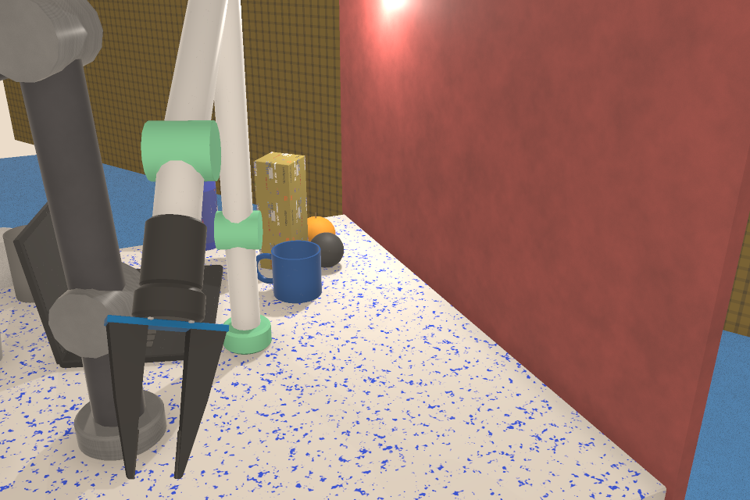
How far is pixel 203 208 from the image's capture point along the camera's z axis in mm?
1381

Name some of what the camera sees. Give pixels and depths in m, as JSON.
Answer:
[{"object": "box", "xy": [280, 200], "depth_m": 1.269}, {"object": "mug", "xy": [294, 273], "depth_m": 1.187}]

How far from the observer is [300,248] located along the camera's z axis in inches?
49.51

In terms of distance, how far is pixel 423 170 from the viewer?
1.219 meters

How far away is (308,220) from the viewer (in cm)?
138.1

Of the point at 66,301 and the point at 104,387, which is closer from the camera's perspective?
the point at 66,301

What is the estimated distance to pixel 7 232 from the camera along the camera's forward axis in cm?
119.9

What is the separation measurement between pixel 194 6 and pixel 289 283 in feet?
1.776

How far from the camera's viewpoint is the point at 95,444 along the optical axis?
82.8 cm

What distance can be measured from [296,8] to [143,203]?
1.546 metres

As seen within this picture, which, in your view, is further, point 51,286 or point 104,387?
point 51,286

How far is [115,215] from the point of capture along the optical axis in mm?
4141

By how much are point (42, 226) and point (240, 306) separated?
1.005 feet

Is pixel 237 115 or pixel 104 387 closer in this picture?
pixel 104 387

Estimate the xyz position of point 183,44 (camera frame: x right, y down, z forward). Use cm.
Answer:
(-19.6, -21.0, 72.5)

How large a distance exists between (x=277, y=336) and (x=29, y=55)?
0.573 meters

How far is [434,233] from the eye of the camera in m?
1.219

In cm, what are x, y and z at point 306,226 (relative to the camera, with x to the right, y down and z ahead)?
(-12.9, -4.5, 134.3)
